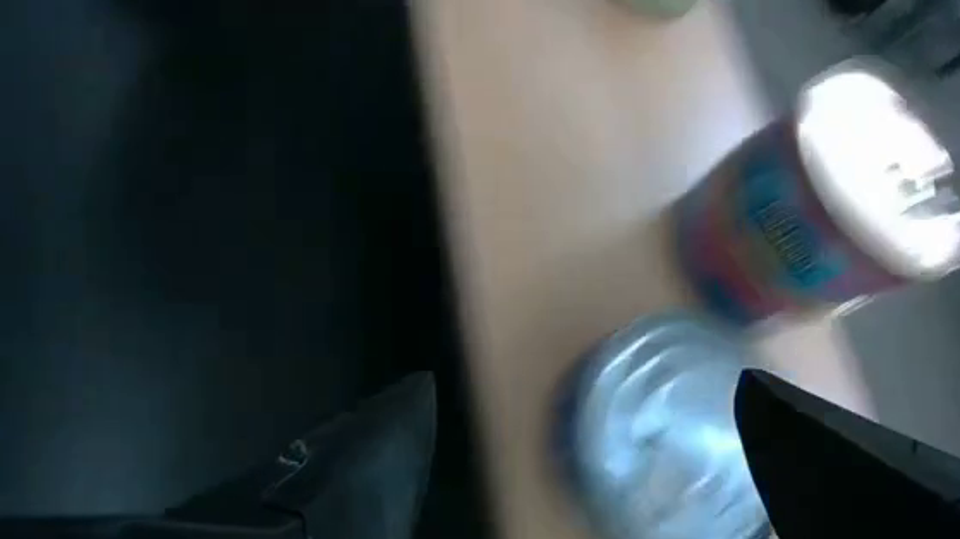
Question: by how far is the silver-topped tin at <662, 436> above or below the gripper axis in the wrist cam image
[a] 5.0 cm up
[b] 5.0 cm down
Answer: b

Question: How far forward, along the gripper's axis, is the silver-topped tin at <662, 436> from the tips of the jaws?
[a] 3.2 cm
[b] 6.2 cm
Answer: b

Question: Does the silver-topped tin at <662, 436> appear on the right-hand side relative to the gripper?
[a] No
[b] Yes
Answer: b

